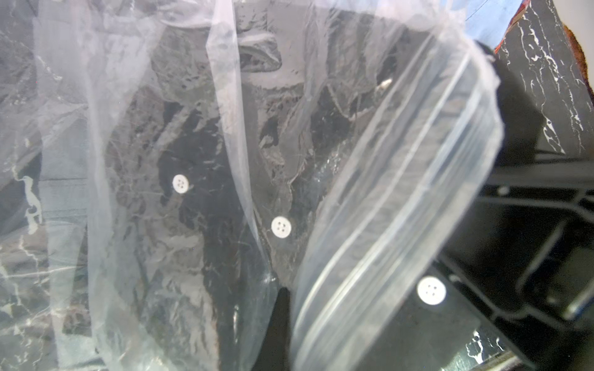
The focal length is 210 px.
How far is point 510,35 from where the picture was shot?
0.352 m

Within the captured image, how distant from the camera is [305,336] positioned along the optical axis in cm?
6.8

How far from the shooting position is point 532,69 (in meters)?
0.352

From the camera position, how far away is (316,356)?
6.1 centimetres

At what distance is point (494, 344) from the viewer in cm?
27.1

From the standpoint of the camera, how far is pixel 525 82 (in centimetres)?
34.5

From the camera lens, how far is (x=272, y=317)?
0.076 m

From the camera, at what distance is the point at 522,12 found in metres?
0.364
